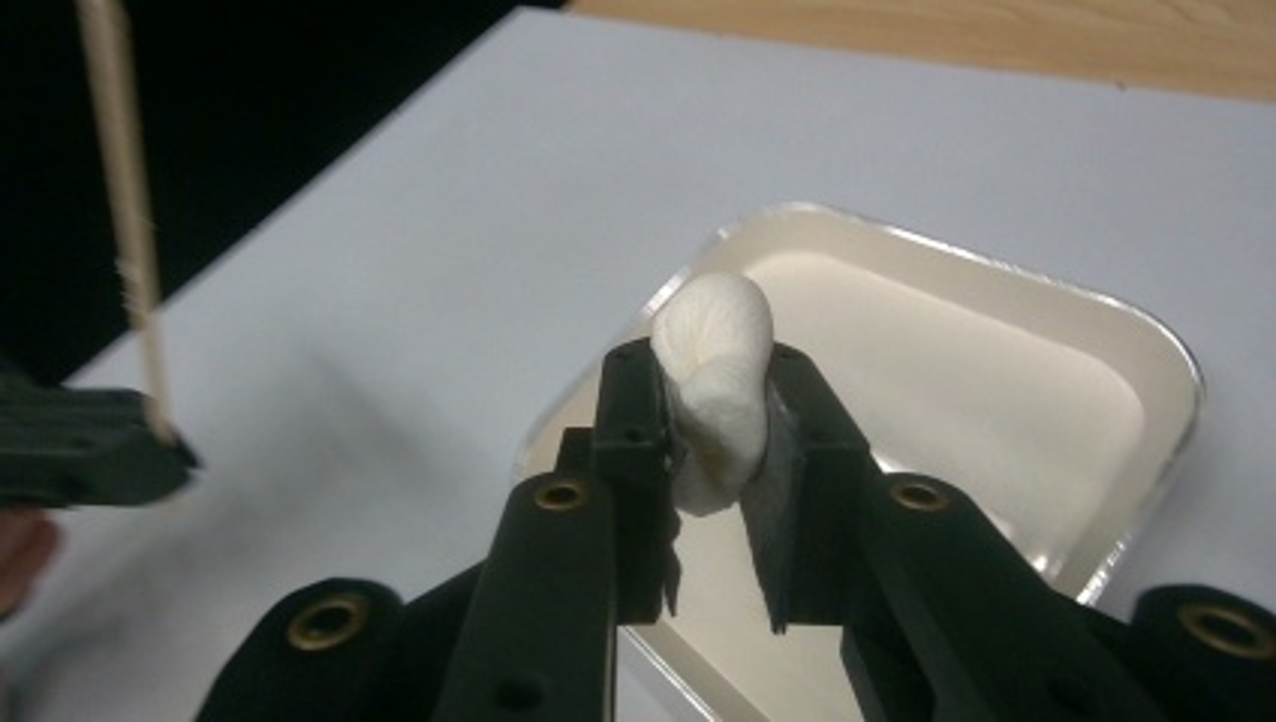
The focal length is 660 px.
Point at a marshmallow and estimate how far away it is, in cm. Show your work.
Location: (711, 332)
Endpoints: (711, 275), (711, 512)
Apparent span = 512 - 275 = 237 px
True span: about 3.8 cm
Depth = focal length * true span / apparent span = 660 * 3.8 / 237 = 10.6 cm
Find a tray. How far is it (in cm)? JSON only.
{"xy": [1021, 389], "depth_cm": 18.8}
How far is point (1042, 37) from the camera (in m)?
0.303
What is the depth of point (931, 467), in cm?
18.4
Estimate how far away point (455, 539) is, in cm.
23.0
